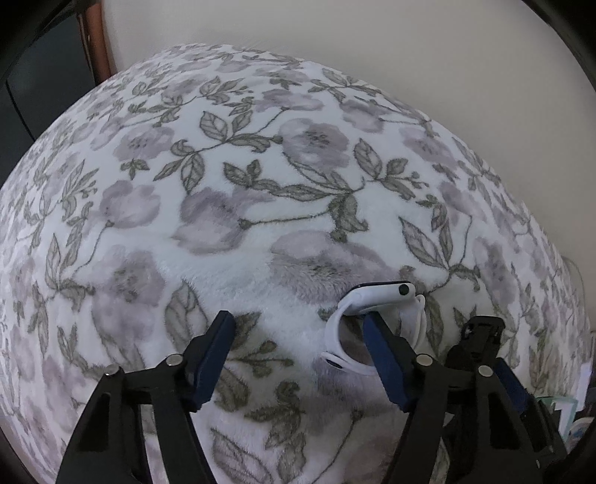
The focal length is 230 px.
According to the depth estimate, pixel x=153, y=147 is 161 mm from the camera.
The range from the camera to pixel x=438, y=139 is 217 mm.
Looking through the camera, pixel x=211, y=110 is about 188 mm away.
